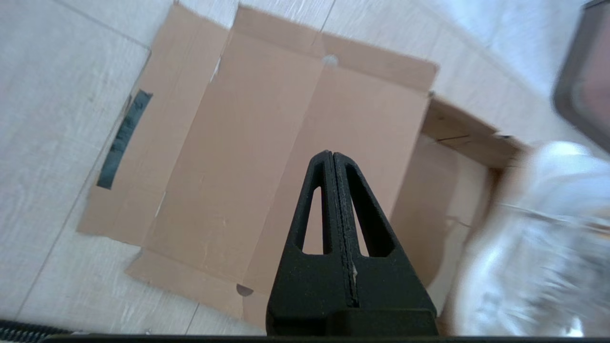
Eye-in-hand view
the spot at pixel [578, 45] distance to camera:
656 mm.
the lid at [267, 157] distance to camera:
436 mm.
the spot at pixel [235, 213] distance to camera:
418 mm.
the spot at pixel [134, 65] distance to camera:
438 mm.
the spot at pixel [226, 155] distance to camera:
437 mm.
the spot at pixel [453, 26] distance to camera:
597 mm.
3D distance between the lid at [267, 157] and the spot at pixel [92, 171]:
240 mm.
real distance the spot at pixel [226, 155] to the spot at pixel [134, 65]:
183 mm.
